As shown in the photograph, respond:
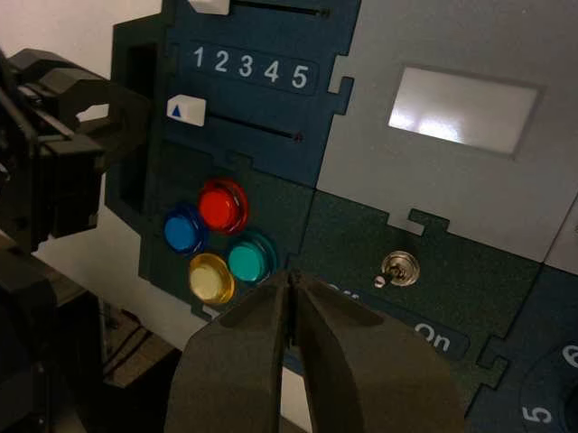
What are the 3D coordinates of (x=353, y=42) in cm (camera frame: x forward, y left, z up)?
(16.6, -2.7, 7.5)

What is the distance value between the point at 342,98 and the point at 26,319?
284 mm

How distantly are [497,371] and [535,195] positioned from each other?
79 millimetres

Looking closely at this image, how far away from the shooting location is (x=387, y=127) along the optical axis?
16.9cm

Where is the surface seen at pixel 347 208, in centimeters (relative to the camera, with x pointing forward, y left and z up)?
(18.4, -2.7, 0.4)

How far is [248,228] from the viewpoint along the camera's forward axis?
21.0 centimetres

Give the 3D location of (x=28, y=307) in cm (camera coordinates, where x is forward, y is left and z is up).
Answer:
(28.4, 20.2, -7.1)

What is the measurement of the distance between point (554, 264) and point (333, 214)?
90 mm

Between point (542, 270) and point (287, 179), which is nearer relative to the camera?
point (542, 270)

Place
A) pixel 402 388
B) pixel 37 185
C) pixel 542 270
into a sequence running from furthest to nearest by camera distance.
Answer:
pixel 542 270 > pixel 37 185 > pixel 402 388

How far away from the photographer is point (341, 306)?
8.4 cm

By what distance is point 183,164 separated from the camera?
0.719ft

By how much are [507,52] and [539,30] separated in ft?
0.037

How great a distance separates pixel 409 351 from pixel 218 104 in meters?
0.170

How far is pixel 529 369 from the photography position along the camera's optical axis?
0.166 m

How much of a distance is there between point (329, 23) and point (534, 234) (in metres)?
0.121

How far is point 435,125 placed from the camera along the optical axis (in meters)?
0.161

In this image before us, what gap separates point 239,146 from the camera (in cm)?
20.1

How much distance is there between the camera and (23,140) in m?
0.121

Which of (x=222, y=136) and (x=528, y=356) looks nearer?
(x=528, y=356)

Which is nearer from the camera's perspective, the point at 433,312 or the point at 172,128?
the point at 433,312

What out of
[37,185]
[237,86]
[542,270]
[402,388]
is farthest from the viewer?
[237,86]

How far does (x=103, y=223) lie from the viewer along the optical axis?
384mm
